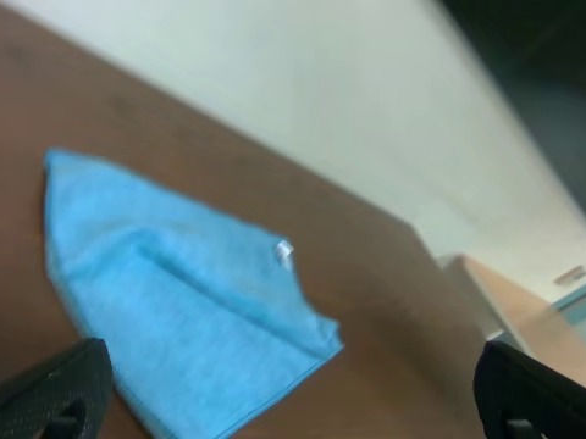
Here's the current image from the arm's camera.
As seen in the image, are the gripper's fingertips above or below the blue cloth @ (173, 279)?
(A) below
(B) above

(A)

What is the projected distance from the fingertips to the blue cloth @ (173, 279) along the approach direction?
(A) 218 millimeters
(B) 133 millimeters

(A)

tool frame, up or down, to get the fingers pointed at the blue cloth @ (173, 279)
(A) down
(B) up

(A)

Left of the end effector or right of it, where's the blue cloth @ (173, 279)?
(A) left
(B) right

(A)

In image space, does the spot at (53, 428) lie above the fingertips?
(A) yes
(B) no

(B)

